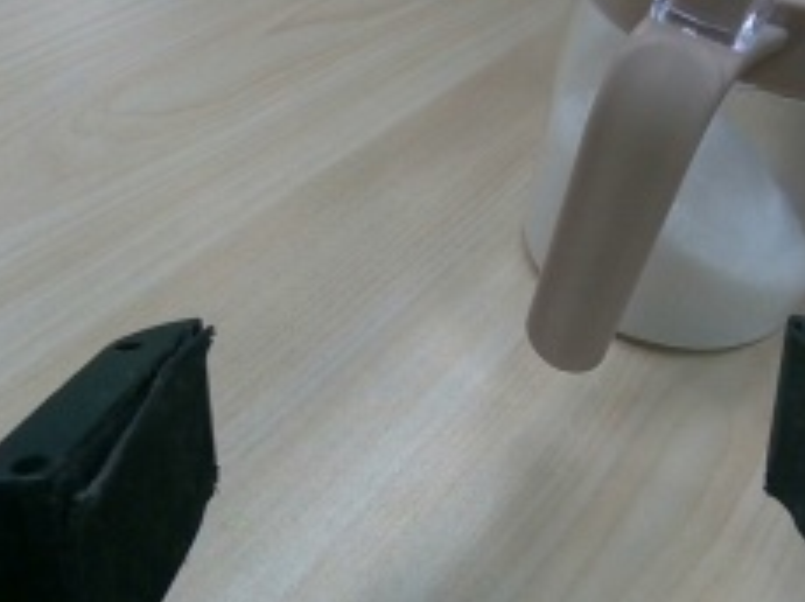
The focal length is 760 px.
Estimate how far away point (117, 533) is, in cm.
7.2
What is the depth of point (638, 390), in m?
0.185
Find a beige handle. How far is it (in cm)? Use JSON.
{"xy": [673, 71], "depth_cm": 11.7}
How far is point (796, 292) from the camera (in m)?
0.189
